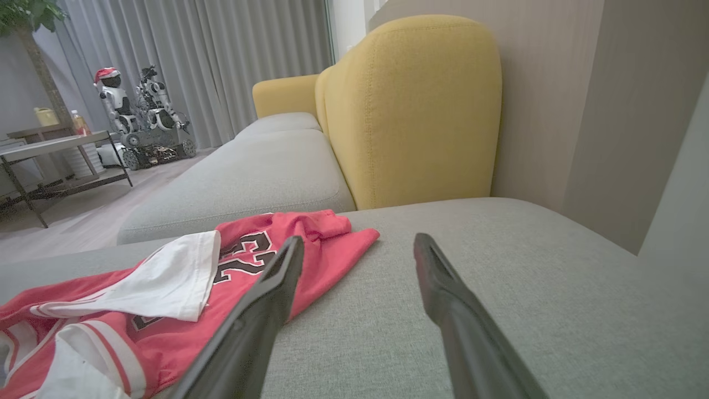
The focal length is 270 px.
Question: Depth estimate for the spot at <502, 154>, please. (in cm) No need to be exact.
Answer: ~61 cm

Question: How distant is the yellow backrest at <410, 111> from the garment at <333, 244>, in cm? No need to be exact.
Answer: ~33 cm

Question: Do you think the yellow backrest at <410, 111> or the garment at <333, 244> is closer to the camera?
Answer: the garment

Question: What's the depth of the spot at <465, 160> in this frame, in cm? No need to be exact.
Answer: ~58 cm

Question: I want to know how far the spot at <200, 146> is from the camera. (in cm) No need to be exact.
Answer: ~348 cm

Question: What's the distance from my viewpoint to the spot at <609, 234>, in cm? No need to be exact.
Answer: ~53 cm

Question: Let me know the depth of the spot at <273, 49>. (in cm) No need to be exact.
Answer: ~320 cm

Question: Which has the lower depth value, the spot at <201, 95> or the spot at <91, 160>?
Answer: the spot at <91, 160>

